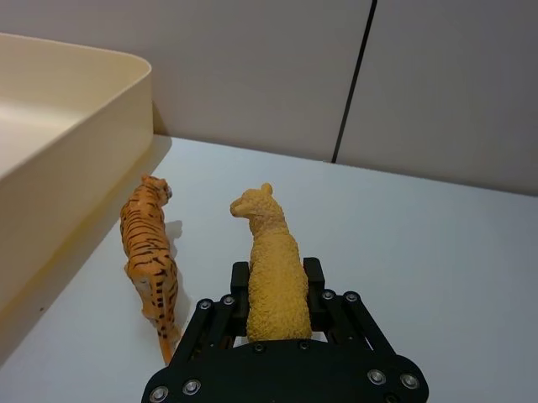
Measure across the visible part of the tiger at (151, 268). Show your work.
Physical size ≈ 2.5 cm
Endpoints: (125, 271), (176, 267)
Size in the image = √((176 - 125)² + (271 - 267)²) = 51 px
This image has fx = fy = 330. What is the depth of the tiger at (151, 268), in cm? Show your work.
Distance from the camera = focal length × physical size / size in the image = 330 × 2.5 / 51 = 16.2 cm
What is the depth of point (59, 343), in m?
0.177
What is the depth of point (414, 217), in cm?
31.5
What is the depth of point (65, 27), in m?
0.316
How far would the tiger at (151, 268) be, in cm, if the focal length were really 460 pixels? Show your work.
Distance from the camera = focal length × physical size / size in the image = 460 × 2.5 / 51 = 22.5 cm
